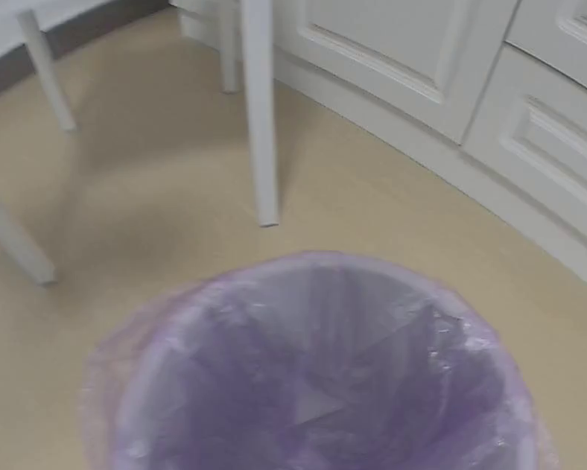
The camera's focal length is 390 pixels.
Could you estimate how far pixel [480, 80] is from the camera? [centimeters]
I'd say 48.1cm.
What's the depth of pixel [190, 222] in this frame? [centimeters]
Maybe 58.8cm.
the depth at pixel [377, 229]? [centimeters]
It's about 57.2cm away.
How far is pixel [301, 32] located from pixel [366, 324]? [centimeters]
Somewhere around 60.9cm.
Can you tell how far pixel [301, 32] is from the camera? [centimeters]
68.3cm, roughly.
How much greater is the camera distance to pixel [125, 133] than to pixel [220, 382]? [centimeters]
About 49.2cm.
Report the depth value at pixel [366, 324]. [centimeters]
Pixel [366, 324] sits about 25.0cm away.
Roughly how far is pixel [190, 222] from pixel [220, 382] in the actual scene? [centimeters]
Straight line: 37.7cm.
